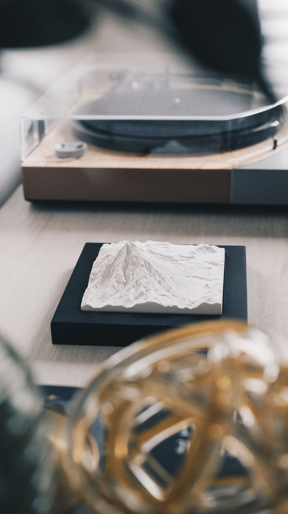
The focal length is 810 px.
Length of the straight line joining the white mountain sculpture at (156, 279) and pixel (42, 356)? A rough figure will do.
137 mm
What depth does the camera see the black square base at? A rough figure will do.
780 mm
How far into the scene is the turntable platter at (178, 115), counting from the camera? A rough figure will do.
1092 mm
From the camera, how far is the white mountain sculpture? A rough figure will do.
817 mm
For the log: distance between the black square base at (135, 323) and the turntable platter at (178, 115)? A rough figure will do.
407 mm
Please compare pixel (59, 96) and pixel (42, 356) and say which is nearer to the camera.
pixel (42, 356)
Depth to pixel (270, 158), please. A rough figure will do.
1079 mm
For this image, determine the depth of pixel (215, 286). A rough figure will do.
814 mm
